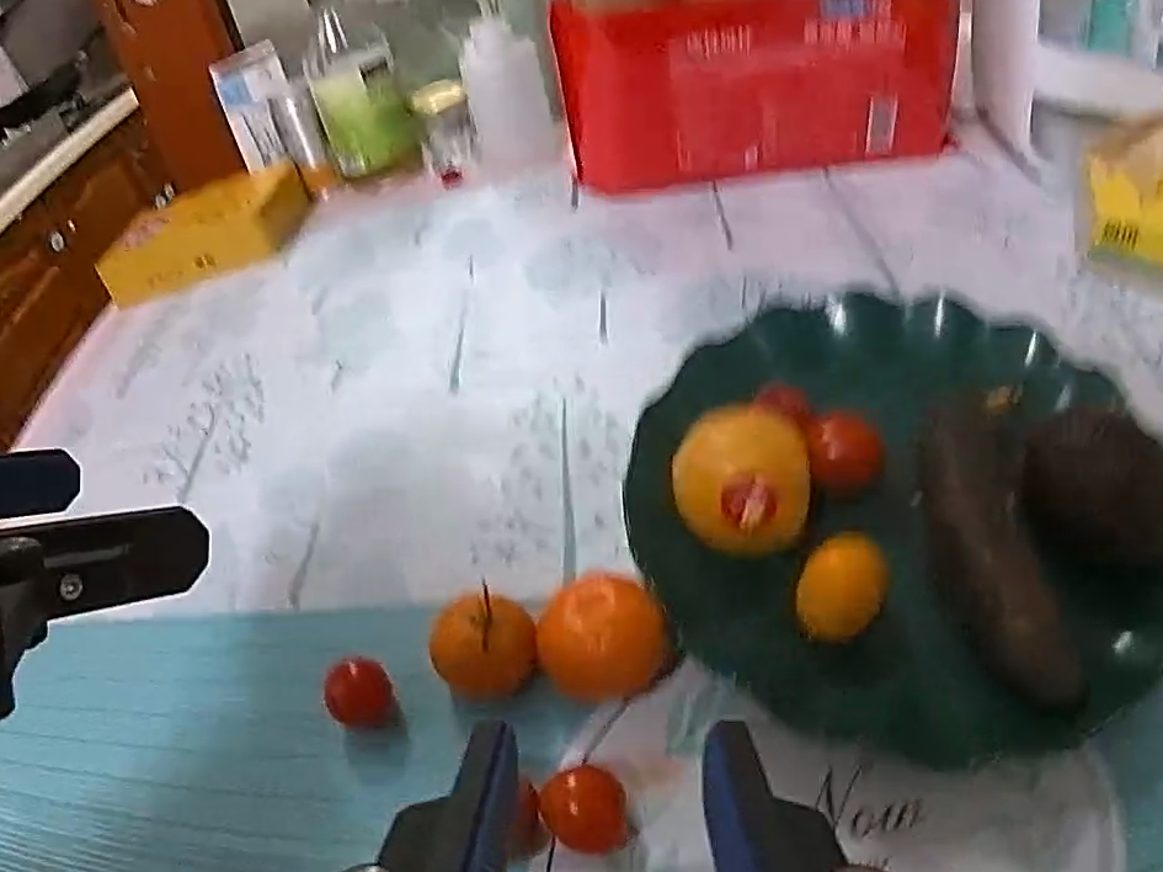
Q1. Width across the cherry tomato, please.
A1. 2.9 cm

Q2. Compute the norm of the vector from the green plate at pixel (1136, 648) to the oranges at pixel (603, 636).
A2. 19.2 cm

